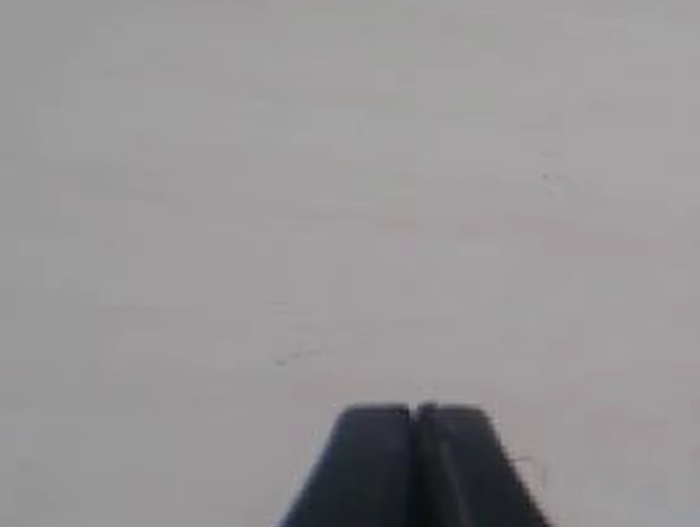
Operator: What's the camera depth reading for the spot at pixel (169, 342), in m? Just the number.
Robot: 0.382
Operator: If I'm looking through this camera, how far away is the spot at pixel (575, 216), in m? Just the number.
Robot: 0.450
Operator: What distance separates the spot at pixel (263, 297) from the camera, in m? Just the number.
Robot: 0.401
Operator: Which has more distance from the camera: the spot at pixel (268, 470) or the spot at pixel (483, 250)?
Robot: spot at pixel (483, 250)
